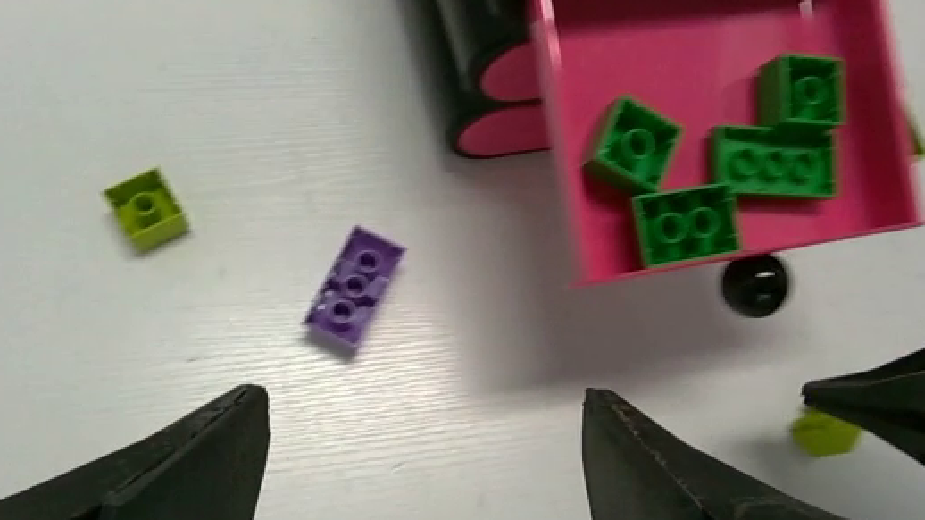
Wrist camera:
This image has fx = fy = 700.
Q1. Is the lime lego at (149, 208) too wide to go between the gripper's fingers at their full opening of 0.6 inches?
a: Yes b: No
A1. a: Yes

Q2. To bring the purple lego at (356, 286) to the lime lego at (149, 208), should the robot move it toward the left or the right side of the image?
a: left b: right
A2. a: left

